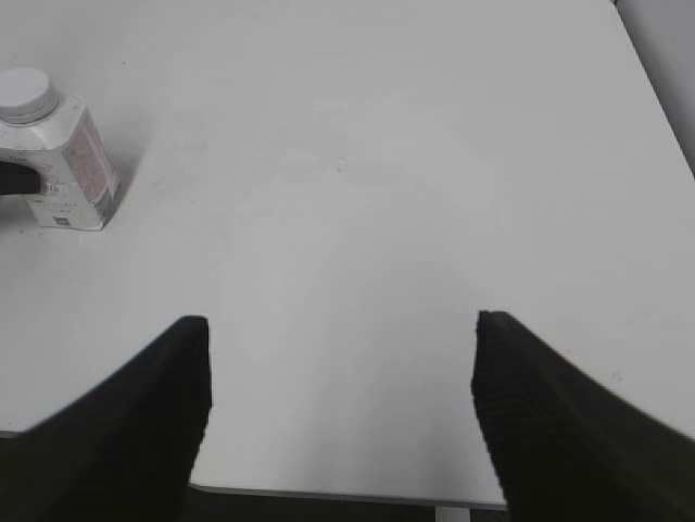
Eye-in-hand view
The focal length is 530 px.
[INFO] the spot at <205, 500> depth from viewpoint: 32 centimetres
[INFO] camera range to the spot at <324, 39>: 60 centimetres
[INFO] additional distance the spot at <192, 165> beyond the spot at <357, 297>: 8 centimetres
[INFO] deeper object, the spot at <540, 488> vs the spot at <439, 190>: The spot at <439, 190>
